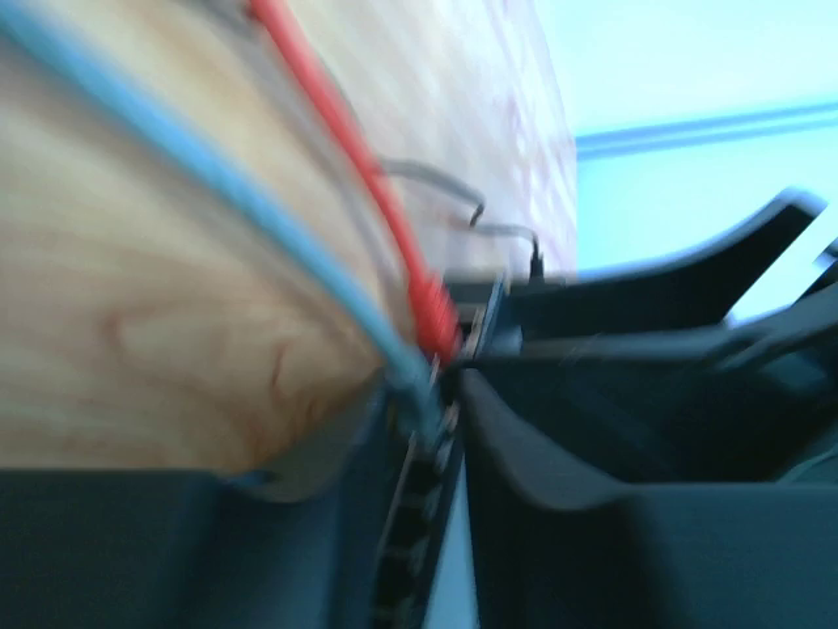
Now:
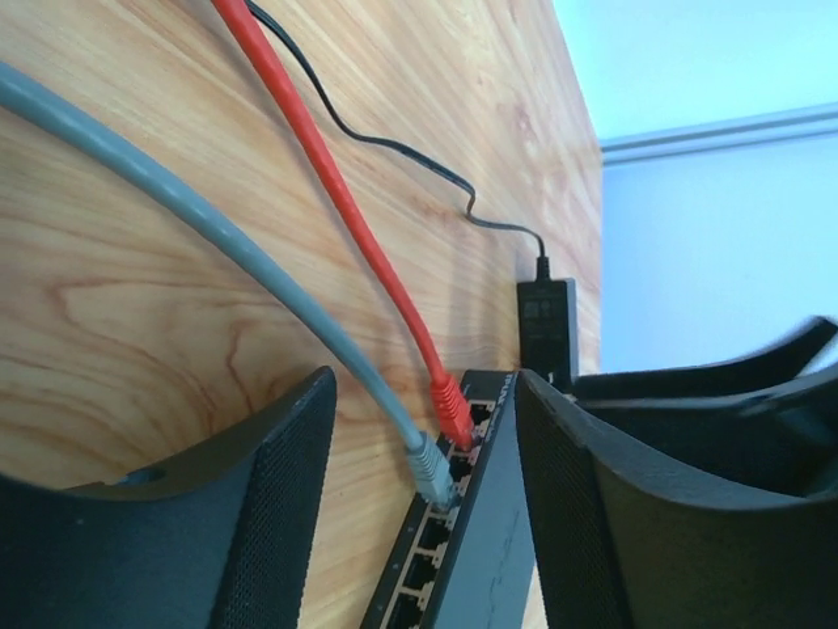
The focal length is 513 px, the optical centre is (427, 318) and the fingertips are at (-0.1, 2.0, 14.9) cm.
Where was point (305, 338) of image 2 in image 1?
[340, 353]
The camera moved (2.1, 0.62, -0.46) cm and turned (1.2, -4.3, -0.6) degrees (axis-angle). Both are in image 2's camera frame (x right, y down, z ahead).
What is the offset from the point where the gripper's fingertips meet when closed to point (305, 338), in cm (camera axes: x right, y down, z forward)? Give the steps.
Match in image 1: (340, 353)
Lens distortion: small
With the camera's turn undone = (340, 353) rotated by (-1.2, 4.3, 0.6) degrees = (379, 363)
Parallax in x = 379 - 305 = 74 px
Pixels from centre = 379 - 427 = -48 px
Depth = (focal length × move right - pixels from centre × move ahead) / parallax = (513 × 2.1 - (-48) × (-0.46)) / 74 = (1077.3 - 22.08) / 74 = 1055.22 / 74 = 14.3 cm
Right of the camera = (x - centre x) × depth / focal length = (305 - 427) × 14.3 / 513 = -3.4 cm
Down from the camera = (y - centre y) × depth / focal length = (338 - 318) × 14.3 / 513 = 0.6 cm
Offset = (right, down, depth) - fingertips = (-3.4, 0.6, 14.3) - (-0.1, 2.0, 14.9) = (-3.3, -1.4, -0.6) cm
Between the fingers? maybe
